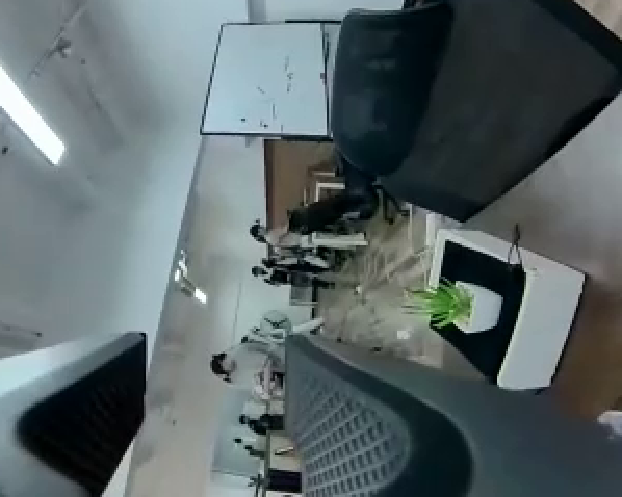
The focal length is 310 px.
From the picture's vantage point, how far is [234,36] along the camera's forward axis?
2178 mm

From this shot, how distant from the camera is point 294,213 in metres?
2.587

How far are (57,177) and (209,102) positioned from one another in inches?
74.22

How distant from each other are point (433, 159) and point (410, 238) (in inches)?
87.46

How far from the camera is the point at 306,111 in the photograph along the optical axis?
6.682ft

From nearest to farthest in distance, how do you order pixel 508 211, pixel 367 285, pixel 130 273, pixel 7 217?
1. pixel 508 211
2. pixel 7 217
3. pixel 130 273
4. pixel 367 285

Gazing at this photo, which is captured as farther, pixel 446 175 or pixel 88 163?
pixel 88 163

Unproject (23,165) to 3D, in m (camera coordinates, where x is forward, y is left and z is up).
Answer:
(1.940, 2.485, 0.655)

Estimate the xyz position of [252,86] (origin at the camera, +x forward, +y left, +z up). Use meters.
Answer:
(2.057, 0.380, 1.172)

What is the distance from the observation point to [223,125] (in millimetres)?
1953

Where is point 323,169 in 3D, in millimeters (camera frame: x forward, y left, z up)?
(4588, -210, 1145)

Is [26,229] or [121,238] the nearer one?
[26,229]

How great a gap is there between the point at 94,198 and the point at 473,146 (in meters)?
3.479

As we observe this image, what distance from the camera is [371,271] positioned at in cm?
380.9

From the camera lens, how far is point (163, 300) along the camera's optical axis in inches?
108.98

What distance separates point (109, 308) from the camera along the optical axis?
2646 millimetres

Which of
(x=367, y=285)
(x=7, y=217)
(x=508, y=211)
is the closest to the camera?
(x=508, y=211)

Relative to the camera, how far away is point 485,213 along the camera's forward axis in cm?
55.4

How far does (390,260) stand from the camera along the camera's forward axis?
3207 millimetres

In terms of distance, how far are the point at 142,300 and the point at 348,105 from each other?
9.269ft

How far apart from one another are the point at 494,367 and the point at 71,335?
10.999ft

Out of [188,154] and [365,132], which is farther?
[188,154]

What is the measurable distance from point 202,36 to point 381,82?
2688mm
